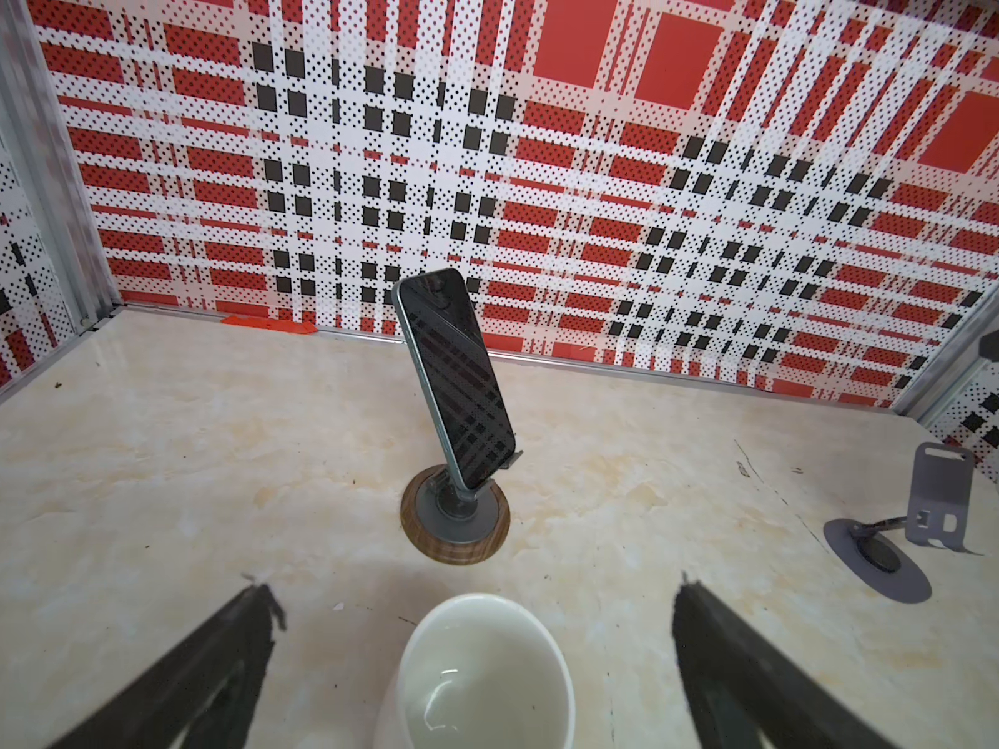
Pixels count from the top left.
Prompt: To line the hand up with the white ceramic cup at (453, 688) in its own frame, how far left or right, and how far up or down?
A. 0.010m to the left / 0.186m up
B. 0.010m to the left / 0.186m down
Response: B

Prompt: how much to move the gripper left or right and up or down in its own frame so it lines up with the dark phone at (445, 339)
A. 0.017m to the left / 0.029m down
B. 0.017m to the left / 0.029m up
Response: A

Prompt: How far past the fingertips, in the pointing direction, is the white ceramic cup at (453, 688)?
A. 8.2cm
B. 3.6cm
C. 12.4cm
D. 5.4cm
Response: A

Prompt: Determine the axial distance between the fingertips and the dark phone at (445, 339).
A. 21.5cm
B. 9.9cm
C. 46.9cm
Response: A

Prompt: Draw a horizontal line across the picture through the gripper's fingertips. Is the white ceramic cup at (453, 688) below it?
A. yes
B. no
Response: A

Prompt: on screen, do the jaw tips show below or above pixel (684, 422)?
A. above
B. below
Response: B

